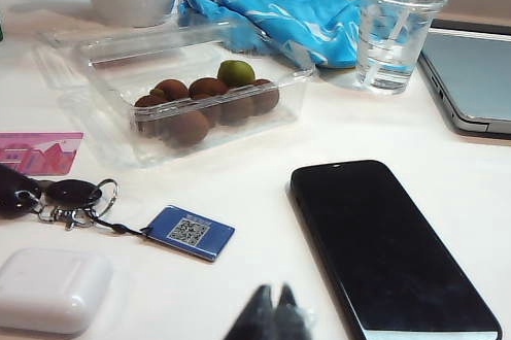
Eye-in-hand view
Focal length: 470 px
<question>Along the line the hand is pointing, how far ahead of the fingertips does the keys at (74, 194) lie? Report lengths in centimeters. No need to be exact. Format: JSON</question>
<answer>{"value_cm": 17}</answer>
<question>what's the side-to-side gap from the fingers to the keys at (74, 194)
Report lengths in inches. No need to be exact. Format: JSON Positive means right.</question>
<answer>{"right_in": -6}</answer>
